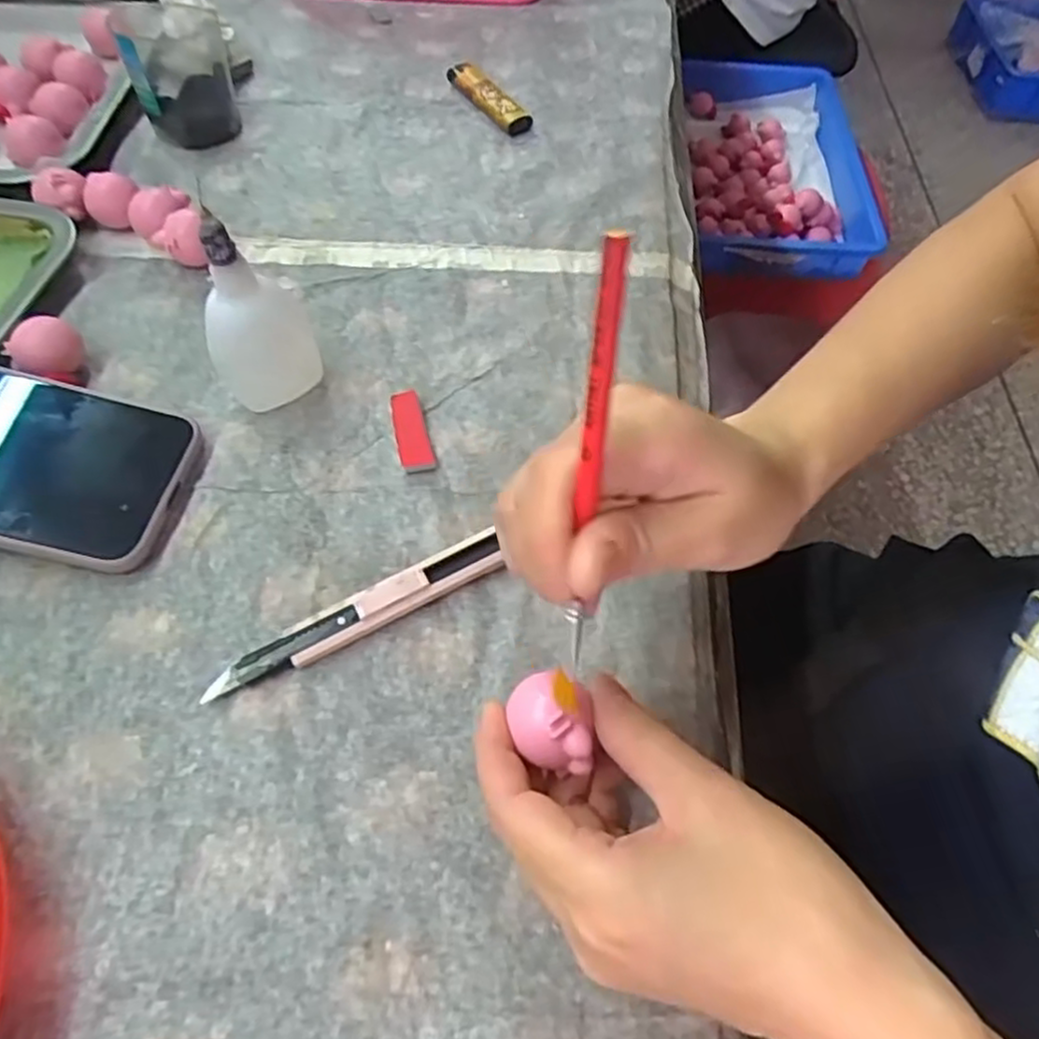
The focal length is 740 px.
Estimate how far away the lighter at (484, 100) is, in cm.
48.5
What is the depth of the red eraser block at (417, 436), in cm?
34.3
